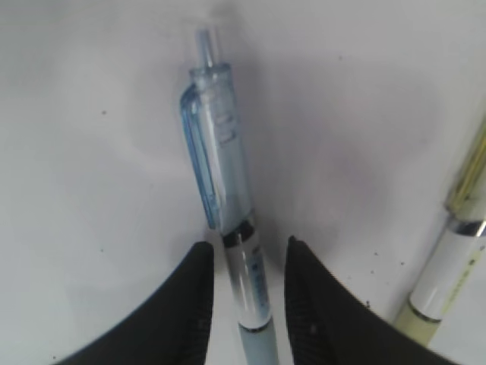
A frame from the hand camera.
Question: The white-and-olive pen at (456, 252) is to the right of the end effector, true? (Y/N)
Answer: Y

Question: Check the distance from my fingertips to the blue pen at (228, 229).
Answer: approximately 1.8cm

